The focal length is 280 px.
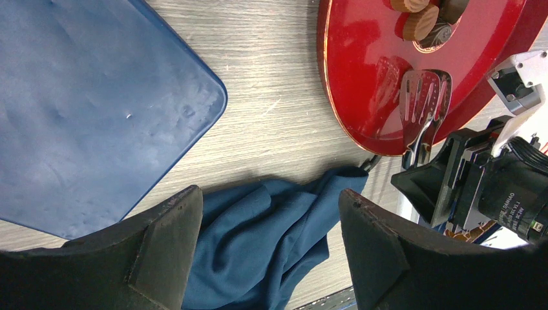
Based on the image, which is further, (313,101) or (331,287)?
(331,287)

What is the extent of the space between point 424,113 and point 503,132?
8.6cm

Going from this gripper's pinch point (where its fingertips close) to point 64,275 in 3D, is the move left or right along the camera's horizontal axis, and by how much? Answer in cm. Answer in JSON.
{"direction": "left", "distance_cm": 3.7}

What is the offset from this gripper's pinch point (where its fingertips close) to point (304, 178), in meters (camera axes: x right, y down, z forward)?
(0.038, 0.008, 0.177)

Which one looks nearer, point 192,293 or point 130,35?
point 130,35

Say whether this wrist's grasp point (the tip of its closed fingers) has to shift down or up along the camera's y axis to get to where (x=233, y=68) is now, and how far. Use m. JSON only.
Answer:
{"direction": "up", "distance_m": 0.089}

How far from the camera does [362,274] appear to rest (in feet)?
0.35

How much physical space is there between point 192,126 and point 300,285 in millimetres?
339

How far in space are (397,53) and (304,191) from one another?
0.18m

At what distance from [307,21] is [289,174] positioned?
15.5cm

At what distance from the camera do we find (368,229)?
3.95 inches

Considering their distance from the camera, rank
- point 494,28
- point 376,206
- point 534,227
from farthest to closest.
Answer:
1. point 494,28
2. point 534,227
3. point 376,206

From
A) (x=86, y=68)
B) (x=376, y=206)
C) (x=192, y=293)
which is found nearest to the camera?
(x=376, y=206)

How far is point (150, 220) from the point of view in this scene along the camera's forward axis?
94 millimetres

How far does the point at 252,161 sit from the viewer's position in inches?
11.10

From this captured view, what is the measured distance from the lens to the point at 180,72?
0.20 metres

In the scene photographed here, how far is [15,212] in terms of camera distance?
0.20 m

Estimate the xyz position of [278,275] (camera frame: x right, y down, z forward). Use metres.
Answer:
(0.006, 0.137, 0.322)

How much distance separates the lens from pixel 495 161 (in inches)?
8.69

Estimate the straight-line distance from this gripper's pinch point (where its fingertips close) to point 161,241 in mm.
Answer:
66

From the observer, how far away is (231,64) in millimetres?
224

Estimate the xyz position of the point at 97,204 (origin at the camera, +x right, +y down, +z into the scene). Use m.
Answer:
(-0.143, 0.039, 0.225)

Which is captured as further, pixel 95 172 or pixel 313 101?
pixel 313 101

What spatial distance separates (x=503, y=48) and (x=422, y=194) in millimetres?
228

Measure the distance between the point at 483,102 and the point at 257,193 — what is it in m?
0.32

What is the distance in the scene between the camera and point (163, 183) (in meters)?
0.25

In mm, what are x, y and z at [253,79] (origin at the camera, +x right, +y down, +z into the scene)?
(-17, -66, 239)
